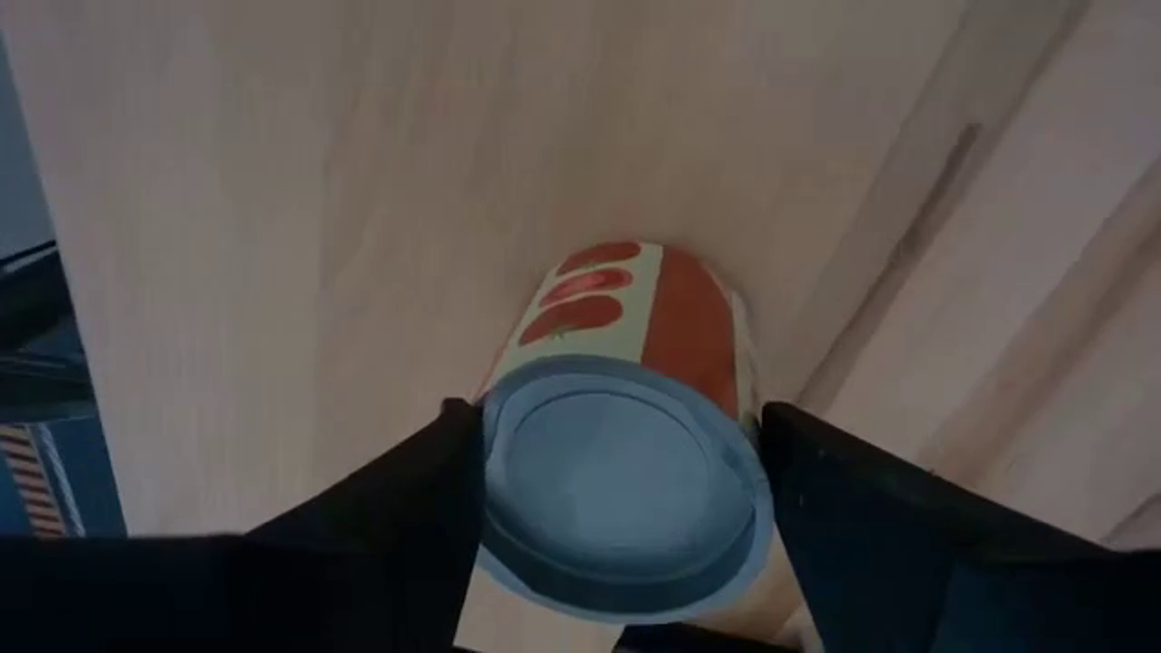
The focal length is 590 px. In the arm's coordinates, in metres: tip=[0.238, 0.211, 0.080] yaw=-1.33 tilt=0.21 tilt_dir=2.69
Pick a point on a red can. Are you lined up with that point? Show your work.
Red can: at (626, 461)
Where the gripper would land: (639, 435)
Gap right in the image ≈ -0.002 m
Gap up in the image ≈ -0.004 m
Image right, in the arm's axes = (cos(yaw), sin(yaw)) = (cos(-1.33), sin(-1.33)) = (0.238, -0.971)
Image up, in the arm's axes = (-sin(yaw), cos(yaw)) = (0.971, 0.238)
Move = gap right × image right + gap up × image up = -0.002 × (0.238, -0.971) + (-0.004) × (0.971, 0.238) = (-0.004, 0.001) m
Goal = tip + move = (0.238, 0.211) + (-0.004, 0.001) = (0.234, 0.212) m
Length of the move = √((-0.004)² + 0.001²) = 0.004 m
Lined up (within 0.02 m)? 0.004 < 0.02, so yes
